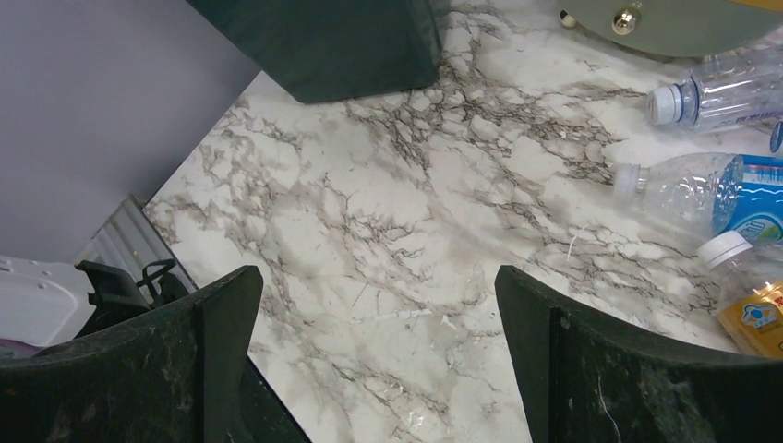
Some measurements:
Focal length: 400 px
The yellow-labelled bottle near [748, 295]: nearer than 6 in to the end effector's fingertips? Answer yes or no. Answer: no
